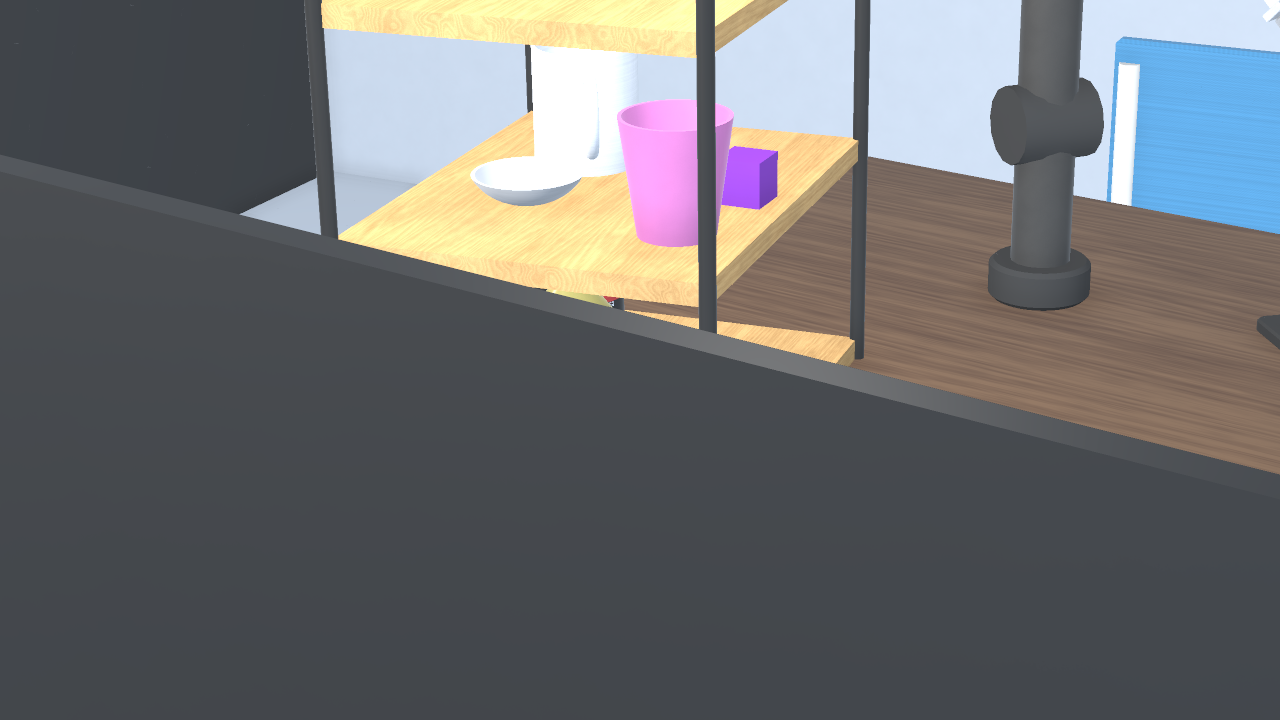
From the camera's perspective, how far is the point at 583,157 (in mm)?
1835

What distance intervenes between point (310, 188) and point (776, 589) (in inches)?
174.35

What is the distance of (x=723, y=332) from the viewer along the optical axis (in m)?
2.008

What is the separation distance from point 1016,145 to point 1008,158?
21 millimetres

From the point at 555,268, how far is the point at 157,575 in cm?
46.9

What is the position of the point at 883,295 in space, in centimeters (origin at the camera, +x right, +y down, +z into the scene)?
(22.1, -5.9, 213.5)

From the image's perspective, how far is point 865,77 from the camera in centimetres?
190.0

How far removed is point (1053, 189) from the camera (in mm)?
2066

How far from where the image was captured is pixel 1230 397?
1901 mm

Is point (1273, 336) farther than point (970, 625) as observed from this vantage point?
Yes

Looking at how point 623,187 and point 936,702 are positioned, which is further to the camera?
point 623,187

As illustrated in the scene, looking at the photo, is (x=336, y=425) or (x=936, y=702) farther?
(x=336, y=425)

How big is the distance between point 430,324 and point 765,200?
0.724m

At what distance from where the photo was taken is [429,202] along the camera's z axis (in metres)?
1.788

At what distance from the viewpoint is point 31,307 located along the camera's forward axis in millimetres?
1258

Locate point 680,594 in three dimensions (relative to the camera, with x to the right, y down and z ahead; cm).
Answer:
(1.8, 10.3, 103.2)

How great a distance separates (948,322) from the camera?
2069 millimetres
